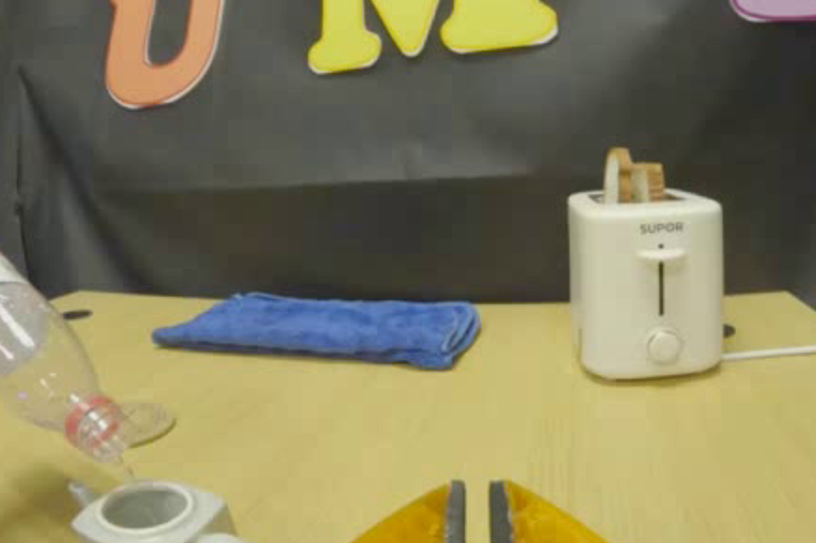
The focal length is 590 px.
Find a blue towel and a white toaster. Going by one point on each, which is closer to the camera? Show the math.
Blue towel: at (385, 333), depth ≈ 57.7 cm
White toaster: at (643, 249), depth ≈ 44.6 cm
Comparison: 44.6 < 57.7
Closer to the camera: white toaster
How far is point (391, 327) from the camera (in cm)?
59.8
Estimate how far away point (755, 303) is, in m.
0.643
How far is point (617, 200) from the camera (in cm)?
54.0
